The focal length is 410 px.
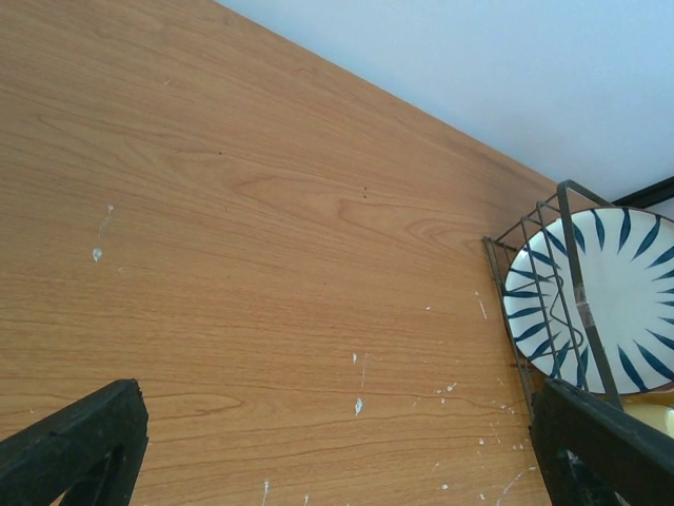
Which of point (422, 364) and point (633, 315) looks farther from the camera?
point (633, 315)

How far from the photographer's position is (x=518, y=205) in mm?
633

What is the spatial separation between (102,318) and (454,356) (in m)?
0.319

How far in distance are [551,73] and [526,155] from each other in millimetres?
180

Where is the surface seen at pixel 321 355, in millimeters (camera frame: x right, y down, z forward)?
(-9, 80, 326)

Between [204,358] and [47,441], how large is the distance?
0.705ft

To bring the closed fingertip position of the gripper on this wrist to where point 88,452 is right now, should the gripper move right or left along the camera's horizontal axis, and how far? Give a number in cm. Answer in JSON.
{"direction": "left", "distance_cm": 4.6}

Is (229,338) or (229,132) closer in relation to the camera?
(229,338)

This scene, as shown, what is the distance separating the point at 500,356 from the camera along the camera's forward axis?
0.462m

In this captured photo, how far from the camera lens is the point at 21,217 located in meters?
0.240

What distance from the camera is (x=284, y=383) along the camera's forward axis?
0.982ft

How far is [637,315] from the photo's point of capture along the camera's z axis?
409 mm

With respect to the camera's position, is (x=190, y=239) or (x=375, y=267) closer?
(x=190, y=239)

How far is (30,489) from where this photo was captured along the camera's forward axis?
0.200ft

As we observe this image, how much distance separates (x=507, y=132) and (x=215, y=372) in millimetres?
571

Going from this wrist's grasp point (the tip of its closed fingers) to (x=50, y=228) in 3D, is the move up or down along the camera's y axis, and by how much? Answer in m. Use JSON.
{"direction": "up", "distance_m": 0.051}

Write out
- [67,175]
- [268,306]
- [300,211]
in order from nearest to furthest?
1. [67,175]
2. [268,306]
3. [300,211]

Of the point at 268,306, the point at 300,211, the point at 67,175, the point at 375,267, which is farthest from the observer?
the point at 375,267

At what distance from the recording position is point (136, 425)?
9.0cm

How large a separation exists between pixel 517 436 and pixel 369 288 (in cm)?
23.1

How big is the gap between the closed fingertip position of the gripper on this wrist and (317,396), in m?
0.227

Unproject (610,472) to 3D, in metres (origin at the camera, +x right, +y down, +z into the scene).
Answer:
(0.046, 0.036, 0.068)

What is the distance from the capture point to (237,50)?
40.0cm

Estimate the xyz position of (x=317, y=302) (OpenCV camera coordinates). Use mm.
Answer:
(-13, 40, 343)

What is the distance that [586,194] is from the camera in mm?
499

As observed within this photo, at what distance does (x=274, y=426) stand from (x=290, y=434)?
1.4cm

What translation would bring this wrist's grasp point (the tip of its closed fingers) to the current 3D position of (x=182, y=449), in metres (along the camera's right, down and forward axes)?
(-0.092, 0.082, 0.150)
